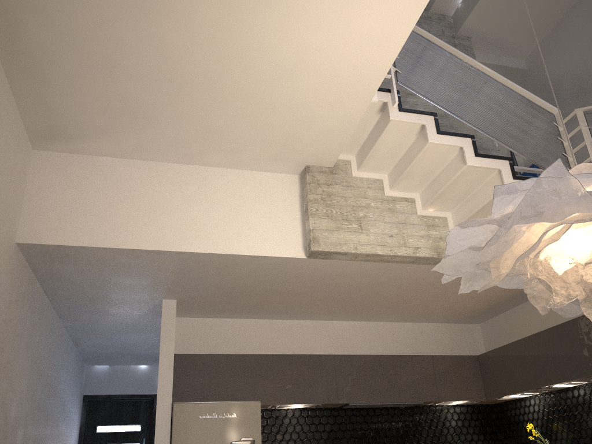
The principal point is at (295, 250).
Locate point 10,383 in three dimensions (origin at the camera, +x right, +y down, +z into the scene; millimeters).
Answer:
(-2162, 1009, 3871)

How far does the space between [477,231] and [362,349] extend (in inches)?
176

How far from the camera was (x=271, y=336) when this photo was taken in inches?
235

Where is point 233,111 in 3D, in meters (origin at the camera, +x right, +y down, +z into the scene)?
(-0.46, -1.03, 3.81)

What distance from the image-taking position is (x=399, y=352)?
20.6ft

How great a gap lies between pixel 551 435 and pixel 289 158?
3.99 meters

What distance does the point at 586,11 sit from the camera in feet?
17.3

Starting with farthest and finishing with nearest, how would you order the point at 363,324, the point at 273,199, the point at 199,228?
1. the point at 363,324
2. the point at 273,199
3. the point at 199,228

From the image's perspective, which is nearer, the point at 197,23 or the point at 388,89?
the point at 197,23

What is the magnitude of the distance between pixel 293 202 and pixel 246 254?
2.22ft

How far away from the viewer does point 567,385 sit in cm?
499

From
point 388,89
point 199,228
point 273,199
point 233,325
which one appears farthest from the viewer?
point 233,325

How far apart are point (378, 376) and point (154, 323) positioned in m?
2.63

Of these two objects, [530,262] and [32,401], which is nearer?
[530,262]

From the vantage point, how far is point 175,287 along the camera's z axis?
4.85 meters

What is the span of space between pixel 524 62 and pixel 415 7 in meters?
3.81

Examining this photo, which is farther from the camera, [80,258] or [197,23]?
[80,258]

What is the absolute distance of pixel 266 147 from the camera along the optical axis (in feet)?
13.9

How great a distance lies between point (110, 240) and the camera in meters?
3.99

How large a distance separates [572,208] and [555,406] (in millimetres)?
4574

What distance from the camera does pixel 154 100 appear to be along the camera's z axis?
3665 mm

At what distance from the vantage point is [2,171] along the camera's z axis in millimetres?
3406

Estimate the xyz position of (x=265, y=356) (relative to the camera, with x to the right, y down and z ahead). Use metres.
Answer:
(-0.33, 1.14, 5.49)
